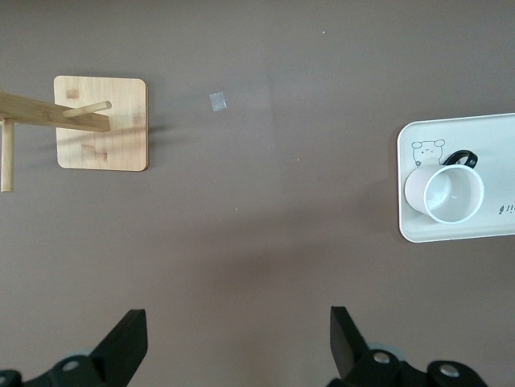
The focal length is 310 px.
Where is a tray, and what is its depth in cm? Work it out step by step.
Position in the image: (424, 141)
Endpoints: (455, 119), (459, 239)
Apparent size = sqrt((459 - 455)**2 + (239 - 119)**2) = 120 px
Physical size ~ 22.1 cm
Depth = focal length * physical size / apparent size = 310 * 22.1 / 120 = 57.1 cm
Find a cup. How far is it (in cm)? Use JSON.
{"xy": [446, 191], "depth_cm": 56.9}
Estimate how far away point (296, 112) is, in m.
0.551
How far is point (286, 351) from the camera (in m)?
0.617
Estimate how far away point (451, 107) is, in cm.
54.8
